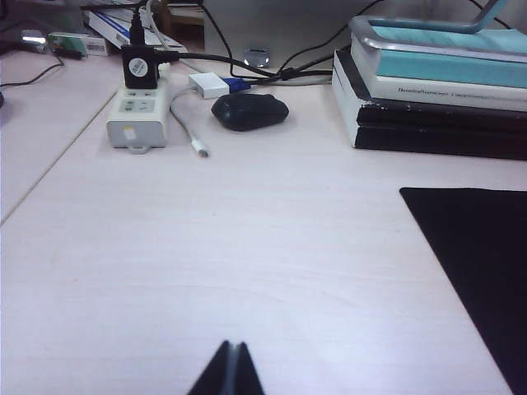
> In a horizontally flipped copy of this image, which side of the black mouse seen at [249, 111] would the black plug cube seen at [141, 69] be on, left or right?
Right.
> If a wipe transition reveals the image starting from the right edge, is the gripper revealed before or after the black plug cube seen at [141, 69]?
Before.
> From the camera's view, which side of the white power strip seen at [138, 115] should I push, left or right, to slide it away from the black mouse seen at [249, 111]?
Right.
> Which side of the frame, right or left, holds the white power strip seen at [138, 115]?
Left.
